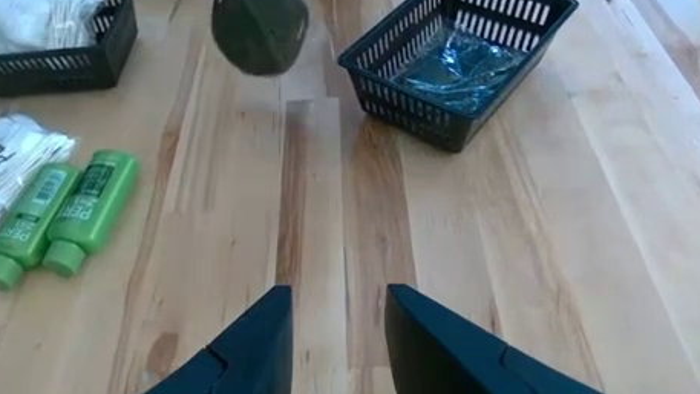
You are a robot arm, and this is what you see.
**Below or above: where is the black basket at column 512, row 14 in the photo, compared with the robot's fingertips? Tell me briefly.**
The black basket at column 512, row 14 appears above the robot's fingertips in the photo.

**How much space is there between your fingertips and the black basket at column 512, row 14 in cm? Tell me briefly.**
My estimate: 37.8 centimetres.

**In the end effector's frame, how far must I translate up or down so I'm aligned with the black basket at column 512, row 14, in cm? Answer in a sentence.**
Shift 6.8 centimetres up.

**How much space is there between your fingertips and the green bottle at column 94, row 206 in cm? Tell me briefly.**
My estimate: 27.8 centimetres.

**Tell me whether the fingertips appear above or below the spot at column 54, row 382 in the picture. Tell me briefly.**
In the picture, the fingertips are above the spot at column 54, row 382.

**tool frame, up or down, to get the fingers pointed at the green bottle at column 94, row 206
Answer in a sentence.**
Go down.

